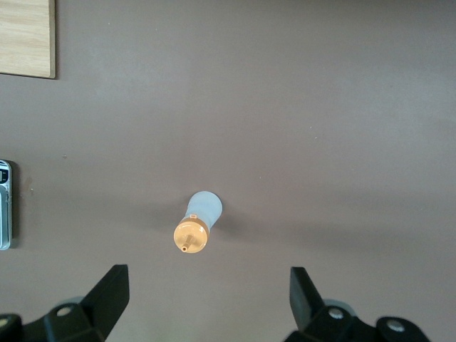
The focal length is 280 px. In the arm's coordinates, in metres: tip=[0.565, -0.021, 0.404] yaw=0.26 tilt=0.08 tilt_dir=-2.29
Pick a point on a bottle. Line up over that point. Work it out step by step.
Bottle: at (200, 220)
Going straight down, the gripper lands at: (235, 169)
Offset right in the image ~ -0.051 m
Offset up in the image ~ -0.061 m
Image right, in the arm's axes = (cos(yaw), sin(yaw)) = (cos(0.26), sin(0.26)) = (0.966, 0.257)
Image up, in the arm's axes = (-sin(yaw), cos(yaw)) = (-0.257, 0.966)
Move = offset right * image right + offset up * image up = -0.051 * (0.966, 0.257) + (-0.061) * (-0.257, 0.966) = (-0.034, -0.072) m
Goal = tip + move = (0.565, -0.021) + (-0.034, -0.072) = (0.531, -0.093) m
Distance to move = sqrt((-0.034)**2 + (-0.072)**2) = 0.080 m
Lined up before moving (within 0.02 m)? 0.080 >= 0.02, so no
